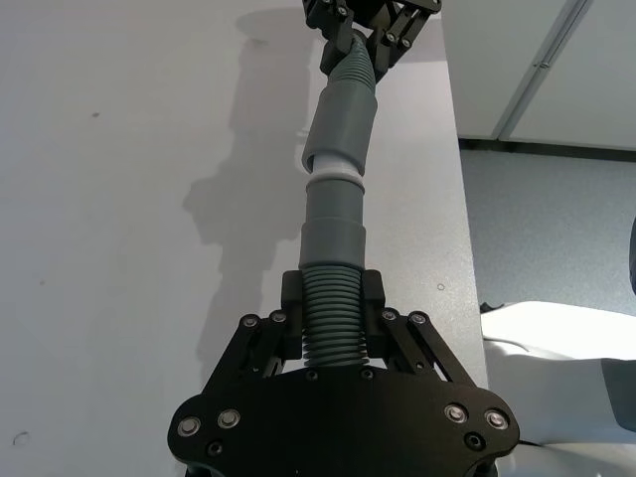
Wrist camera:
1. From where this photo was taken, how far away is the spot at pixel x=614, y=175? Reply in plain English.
Its depth is about 132.5 centimetres.
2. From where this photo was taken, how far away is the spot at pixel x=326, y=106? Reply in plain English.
Its depth is about 19.9 centimetres.
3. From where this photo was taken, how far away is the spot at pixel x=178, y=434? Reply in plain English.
Its depth is about 10.2 centimetres.
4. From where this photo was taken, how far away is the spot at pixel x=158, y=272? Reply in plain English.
Its depth is about 24.7 centimetres.
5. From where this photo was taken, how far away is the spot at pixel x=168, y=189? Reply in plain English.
Its depth is about 29.0 centimetres.
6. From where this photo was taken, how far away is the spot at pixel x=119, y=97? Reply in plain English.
Its depth is about 34.4 centimetres.
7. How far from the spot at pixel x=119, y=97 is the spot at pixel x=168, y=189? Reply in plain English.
Approximately 12.2 centimetres.
